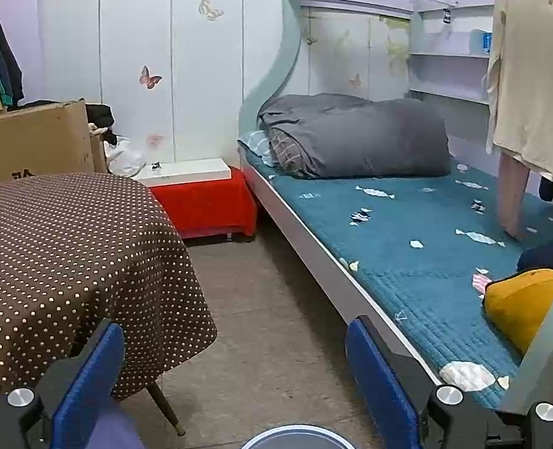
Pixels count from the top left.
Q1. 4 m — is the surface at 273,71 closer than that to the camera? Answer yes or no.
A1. Yes.

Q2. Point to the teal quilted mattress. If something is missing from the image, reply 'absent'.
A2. 408,241

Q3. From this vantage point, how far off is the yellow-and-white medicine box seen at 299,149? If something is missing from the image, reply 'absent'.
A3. absent

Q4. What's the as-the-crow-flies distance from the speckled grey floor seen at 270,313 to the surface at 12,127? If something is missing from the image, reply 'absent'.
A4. Roughly 1.23 m.

